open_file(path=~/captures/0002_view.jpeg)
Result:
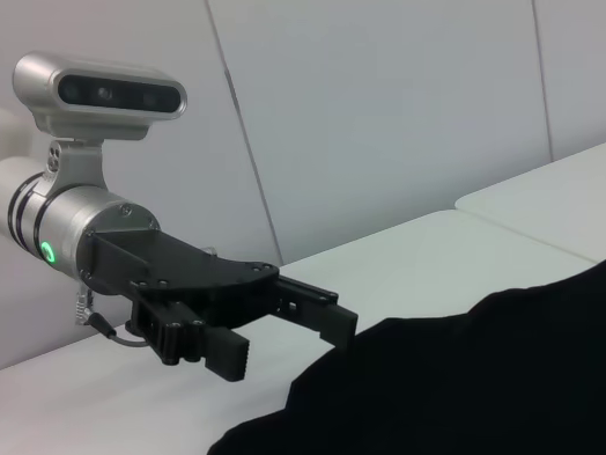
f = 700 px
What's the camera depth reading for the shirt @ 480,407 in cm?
Roughly 45.5 centimeters
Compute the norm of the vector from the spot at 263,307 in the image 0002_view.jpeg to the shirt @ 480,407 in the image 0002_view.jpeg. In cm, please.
Roughly 16.0 centimeters
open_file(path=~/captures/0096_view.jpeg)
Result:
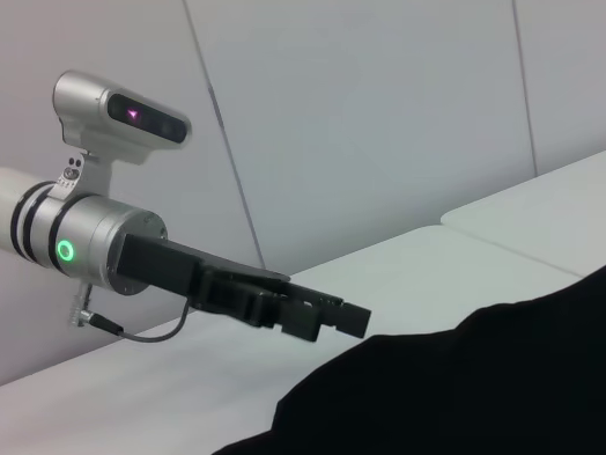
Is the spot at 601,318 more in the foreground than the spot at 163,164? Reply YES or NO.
YES
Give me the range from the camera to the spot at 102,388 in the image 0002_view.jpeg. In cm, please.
Roughly 64.7 centimeters
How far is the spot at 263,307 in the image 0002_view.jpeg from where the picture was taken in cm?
Roughly 42.1 centimeters
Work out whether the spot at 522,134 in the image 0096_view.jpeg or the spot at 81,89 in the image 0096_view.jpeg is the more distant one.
The spot at 522,134 in the image 0096_view.jpeg
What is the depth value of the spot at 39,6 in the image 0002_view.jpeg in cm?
Roughly 73.0 centimeters
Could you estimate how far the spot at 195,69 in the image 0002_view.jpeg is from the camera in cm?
Roughly 78.5 centimeters
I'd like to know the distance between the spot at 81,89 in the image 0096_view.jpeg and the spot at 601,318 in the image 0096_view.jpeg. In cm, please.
Roughly 41.1 centimeters
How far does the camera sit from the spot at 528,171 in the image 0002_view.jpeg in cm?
Roughly 92.6 centimeters
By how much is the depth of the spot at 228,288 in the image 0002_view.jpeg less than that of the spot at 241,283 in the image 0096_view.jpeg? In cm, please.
7.2 centimeters
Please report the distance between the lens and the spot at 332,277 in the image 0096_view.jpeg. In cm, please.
Roughly 76.8 centimeters
